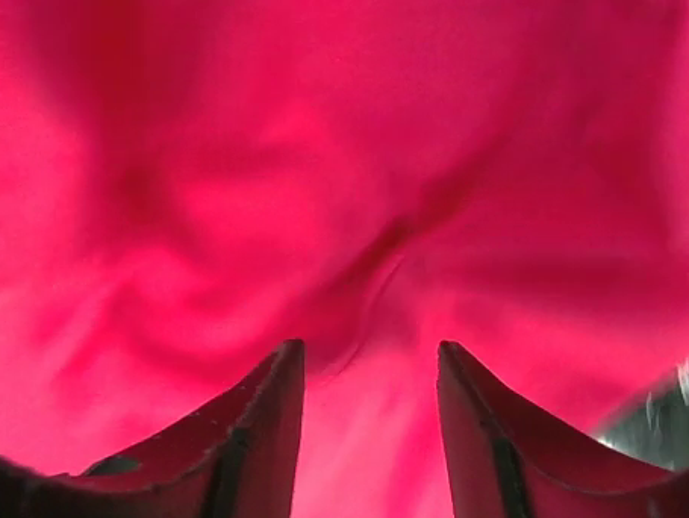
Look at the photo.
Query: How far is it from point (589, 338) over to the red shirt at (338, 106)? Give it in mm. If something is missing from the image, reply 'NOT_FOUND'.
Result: 85
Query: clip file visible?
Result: no
